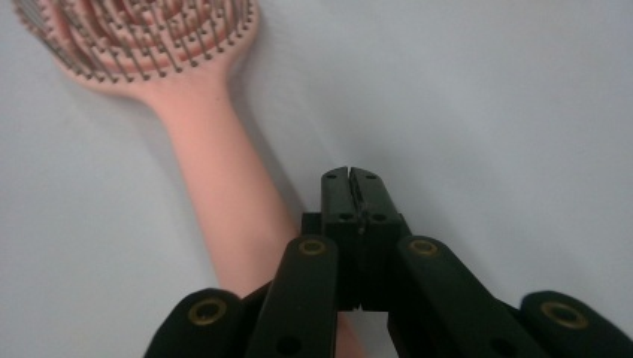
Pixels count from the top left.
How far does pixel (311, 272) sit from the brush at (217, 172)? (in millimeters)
41 millimeters.

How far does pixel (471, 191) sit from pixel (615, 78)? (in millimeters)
94 millimeters.

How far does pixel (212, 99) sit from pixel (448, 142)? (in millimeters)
88 millimeters.

